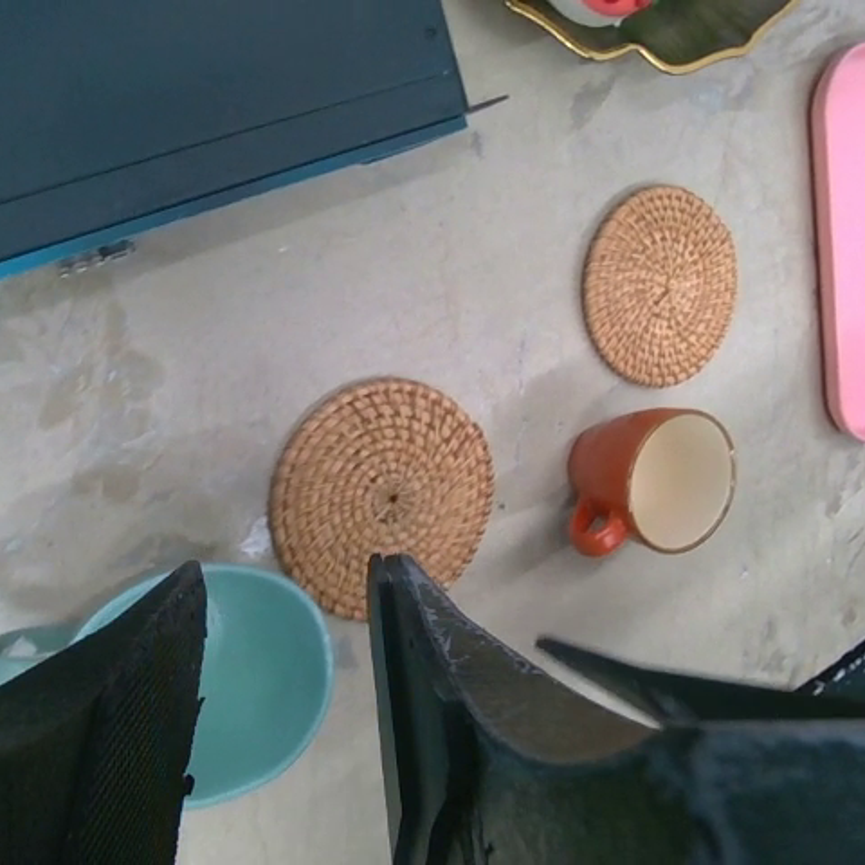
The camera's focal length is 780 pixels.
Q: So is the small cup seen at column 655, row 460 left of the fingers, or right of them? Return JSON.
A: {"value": "right"}
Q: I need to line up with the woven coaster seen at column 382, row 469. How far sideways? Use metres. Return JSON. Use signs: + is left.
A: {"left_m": -0.027}
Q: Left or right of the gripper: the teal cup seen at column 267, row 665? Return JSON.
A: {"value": "left"}
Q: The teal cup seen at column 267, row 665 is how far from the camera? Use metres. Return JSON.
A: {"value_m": 0.289}
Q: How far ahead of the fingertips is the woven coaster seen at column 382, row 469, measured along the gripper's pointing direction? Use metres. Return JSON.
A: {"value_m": 0.135}
